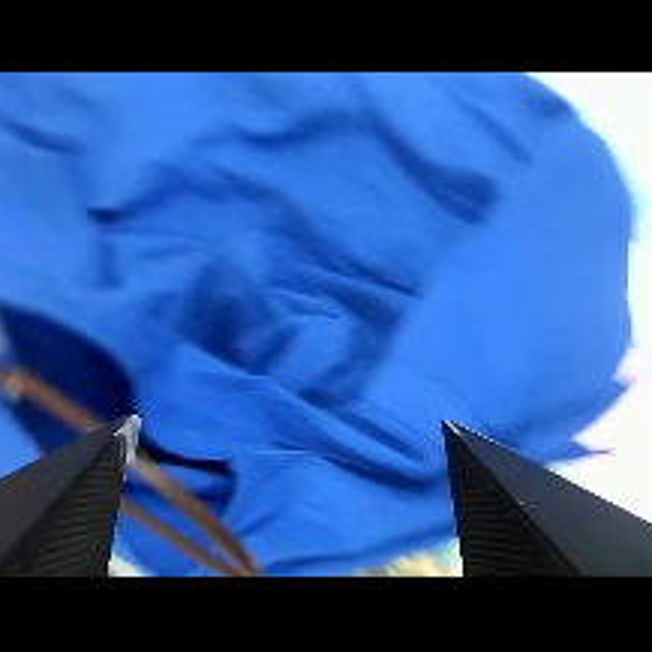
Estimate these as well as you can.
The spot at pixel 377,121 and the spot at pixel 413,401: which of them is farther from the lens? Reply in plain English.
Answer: The spot at pixel 377,121, it's more distant.
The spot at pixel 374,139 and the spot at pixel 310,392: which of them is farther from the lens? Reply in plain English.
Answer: The spot at pixel 374,139, it's more distant.
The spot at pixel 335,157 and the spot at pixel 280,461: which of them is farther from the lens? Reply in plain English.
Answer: The spot at pixel 335,157, it's more distant.
